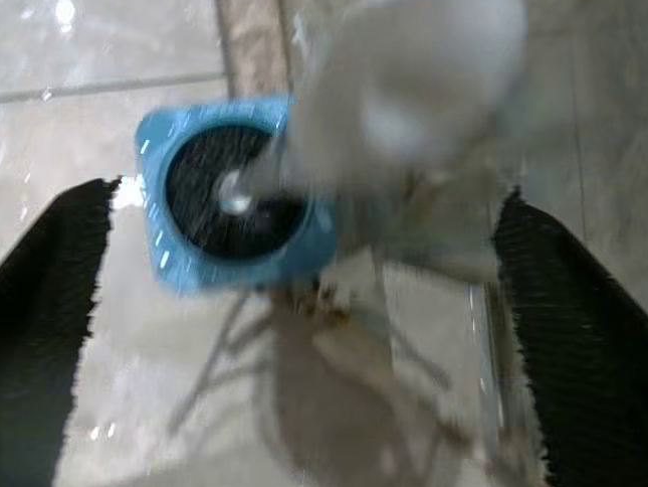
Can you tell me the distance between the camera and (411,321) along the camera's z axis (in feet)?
0.959

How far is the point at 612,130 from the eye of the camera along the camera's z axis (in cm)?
58.4

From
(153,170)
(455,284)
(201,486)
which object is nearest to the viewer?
(455,284)

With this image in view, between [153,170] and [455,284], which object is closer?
[455,284]

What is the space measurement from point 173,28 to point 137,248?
176 mm

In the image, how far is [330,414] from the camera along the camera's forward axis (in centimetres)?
55.2

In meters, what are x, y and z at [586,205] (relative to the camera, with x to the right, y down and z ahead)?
(0.220, -0.032, 0.580)

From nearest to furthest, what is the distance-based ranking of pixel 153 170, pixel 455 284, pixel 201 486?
pixel 455 284 → pixel 153 170 → pixel 201 486

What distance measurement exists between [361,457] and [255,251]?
0.276 m

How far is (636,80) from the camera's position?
589 mm

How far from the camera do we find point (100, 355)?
1.652 feet

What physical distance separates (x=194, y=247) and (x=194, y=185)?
33 millimetres

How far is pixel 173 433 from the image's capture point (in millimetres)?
525

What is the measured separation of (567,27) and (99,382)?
49.0cm

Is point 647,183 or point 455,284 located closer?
point 455,284

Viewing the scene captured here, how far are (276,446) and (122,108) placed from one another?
305mm

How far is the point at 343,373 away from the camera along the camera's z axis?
553mm

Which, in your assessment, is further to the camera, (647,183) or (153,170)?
(647,183)

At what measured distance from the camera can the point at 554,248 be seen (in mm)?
114

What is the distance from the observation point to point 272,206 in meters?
0.361

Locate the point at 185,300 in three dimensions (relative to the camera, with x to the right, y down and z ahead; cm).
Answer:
(-11.4, 4.6, 51.6)

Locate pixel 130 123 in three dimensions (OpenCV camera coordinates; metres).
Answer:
(-0.154, -0.095, 0.496)

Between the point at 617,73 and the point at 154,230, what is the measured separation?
440 mm
